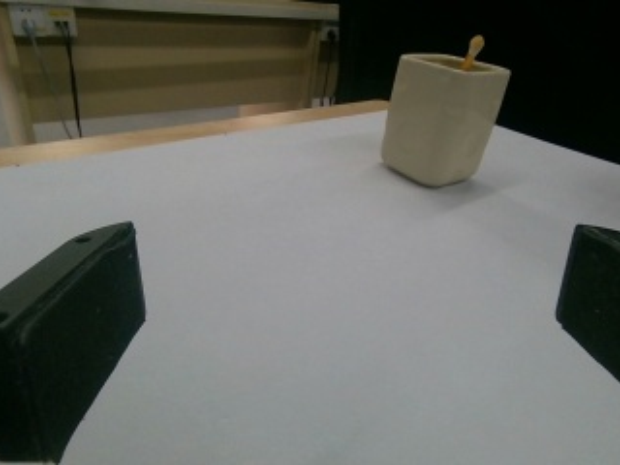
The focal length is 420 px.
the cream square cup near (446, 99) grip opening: 9.8 cm.
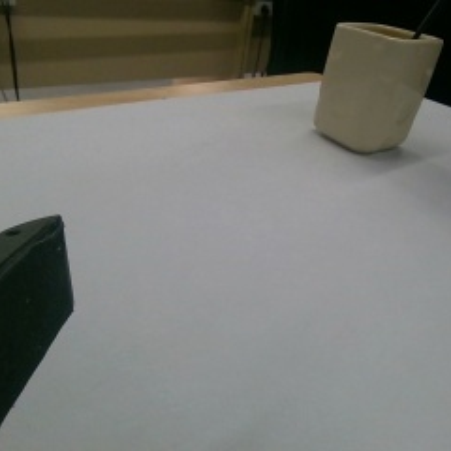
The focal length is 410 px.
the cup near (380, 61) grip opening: 9.6 cm.
